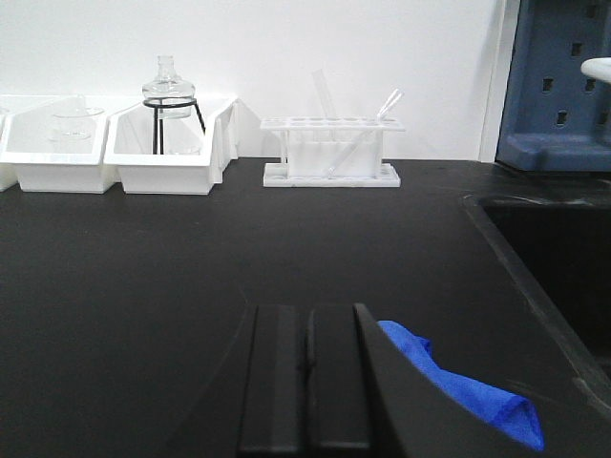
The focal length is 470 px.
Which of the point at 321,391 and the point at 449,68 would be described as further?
the point at 449,68

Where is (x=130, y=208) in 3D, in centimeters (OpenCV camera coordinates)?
(-24.4, -0.7, 66.8)

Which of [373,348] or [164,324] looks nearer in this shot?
[373,348]

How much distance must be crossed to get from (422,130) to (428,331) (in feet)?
1.754

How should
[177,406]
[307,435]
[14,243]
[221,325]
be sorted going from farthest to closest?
[14,243]
[221,325]
[177,406]
[307,435]

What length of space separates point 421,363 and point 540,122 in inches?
25.88

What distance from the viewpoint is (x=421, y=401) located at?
75mm

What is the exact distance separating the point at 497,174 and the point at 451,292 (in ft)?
1.309

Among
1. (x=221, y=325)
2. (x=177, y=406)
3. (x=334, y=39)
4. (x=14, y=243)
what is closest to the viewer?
(x=177, y=406)

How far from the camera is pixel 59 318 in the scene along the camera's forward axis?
430 millimetres

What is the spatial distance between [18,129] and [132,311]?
43.1 cm

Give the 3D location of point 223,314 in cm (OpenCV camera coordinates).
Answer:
(-7.3, 9.3, 43.4)

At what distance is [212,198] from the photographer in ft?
2.301

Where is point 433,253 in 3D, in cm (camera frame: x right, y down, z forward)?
(14.8, 4.6, 54.2)

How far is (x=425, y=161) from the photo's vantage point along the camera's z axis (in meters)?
0.864

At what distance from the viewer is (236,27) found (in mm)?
818

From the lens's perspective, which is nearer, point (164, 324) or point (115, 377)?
point (115, 377)

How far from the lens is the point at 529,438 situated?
29.5 cm

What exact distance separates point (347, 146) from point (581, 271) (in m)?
0.397

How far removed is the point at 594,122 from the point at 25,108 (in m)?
0.939

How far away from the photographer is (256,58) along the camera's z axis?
2.746 ft

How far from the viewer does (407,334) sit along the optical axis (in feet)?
1.134

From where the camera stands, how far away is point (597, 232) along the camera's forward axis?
0.691m
